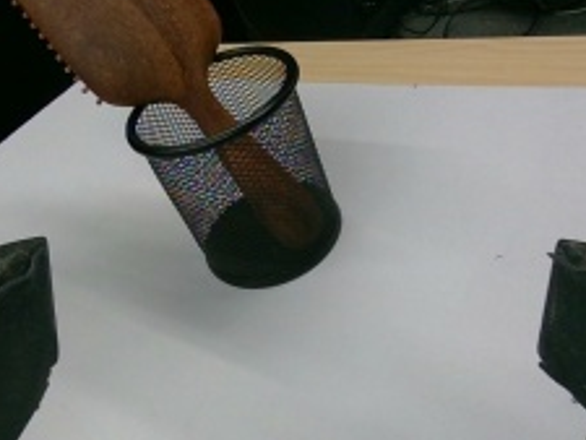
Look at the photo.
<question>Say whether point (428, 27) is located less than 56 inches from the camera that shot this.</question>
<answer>nope</answer>
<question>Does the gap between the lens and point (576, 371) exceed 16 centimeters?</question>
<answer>nope</answer>
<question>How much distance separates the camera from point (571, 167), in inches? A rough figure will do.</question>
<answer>~12 inches</answer>
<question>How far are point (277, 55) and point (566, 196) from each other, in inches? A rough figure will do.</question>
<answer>~6 inches</answer>
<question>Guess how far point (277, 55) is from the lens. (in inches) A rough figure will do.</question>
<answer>~11 inches</answer>
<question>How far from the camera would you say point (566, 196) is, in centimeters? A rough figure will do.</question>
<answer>~29 centimeters</answer>
